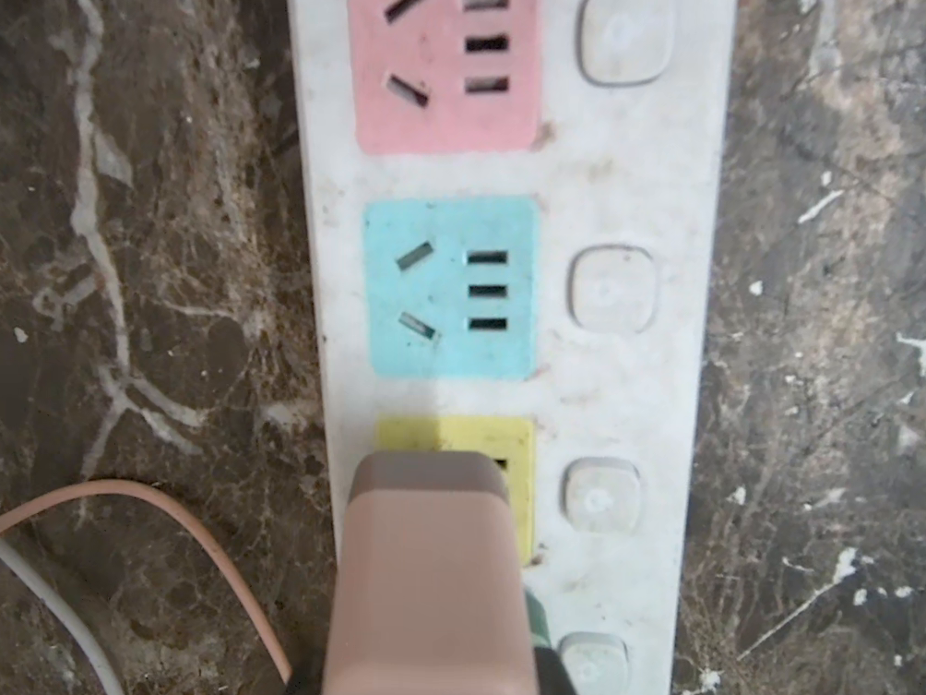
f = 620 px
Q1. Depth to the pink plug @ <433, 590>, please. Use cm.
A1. Maybe 8.0 centimeters.

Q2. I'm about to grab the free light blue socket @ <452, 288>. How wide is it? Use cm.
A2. The free light blue socket @ <452, 288>: about 3.4 centimeters.

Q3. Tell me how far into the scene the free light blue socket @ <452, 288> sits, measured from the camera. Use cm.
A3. I'd estimate 12.1 centimeters.

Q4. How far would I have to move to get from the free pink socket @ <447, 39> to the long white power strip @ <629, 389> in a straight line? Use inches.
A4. They're about 2.8 inches apart.

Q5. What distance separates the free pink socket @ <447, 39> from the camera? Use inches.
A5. 4.3 inches.

